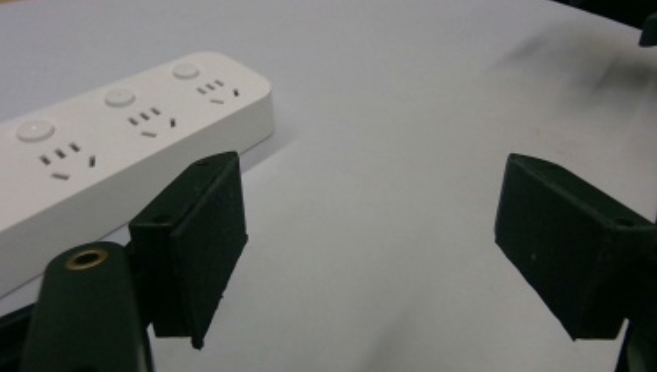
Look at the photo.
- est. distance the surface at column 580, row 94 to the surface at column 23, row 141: 40 centimetres
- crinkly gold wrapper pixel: not in the image
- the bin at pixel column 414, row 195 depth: bin not found
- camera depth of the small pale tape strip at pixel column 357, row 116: not in this picture
